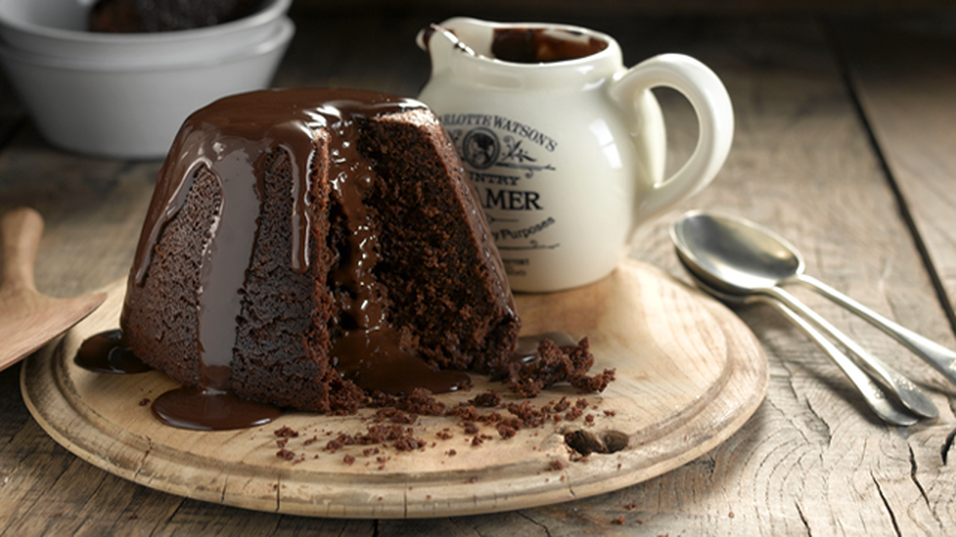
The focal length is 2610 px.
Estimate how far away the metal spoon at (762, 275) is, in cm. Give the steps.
Opposite edges: (670, 235), (939, 412)
Physical span across the line of sight ≈ 12.1 cm
Apparent span = sqrt((939 - 670)^2 + (412 - 235)^2) = 322 px
Distance from the camera = focal length * physical span / apparent span = 2610 * 12.1 / 322 = 98.1 cm
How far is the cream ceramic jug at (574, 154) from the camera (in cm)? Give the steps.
Opposite edges: (419, 99), (731, 101)
Physical span across the line of sight ≈ 11.2 cm
Apparent span = sqrt((731 - 419)^2 + (101 - 99)^2) = 312 px
Distance from the camera = focal length * physical span / apparent span = 2610 * 11.2 / 312 = 93.7 cm
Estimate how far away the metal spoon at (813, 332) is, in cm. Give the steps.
Opposite edges: (688, 269), (906, 427)
Physical span across the line of sight ≈ 9.3 cm
Apparent span = sqrt((906 - 688)^2 + (427 - 269)^2) = 269 px
Distance from the camera = focal length * physical span / apparent span = 2610 * 9.3 / 269 = 90.2 cm
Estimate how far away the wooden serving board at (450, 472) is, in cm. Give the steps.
Opposite edges: (28, 411), (770, 378)
Physical span across the line of sight ≈ 24.4 cm
Apparent span = sqrt((770 - 28)^2 + (411 - 378)^2) = 743 px
Distance from the camera = focal length * physical span / apparent span = 2610 * 24.4 / 743 = 85.7 cm
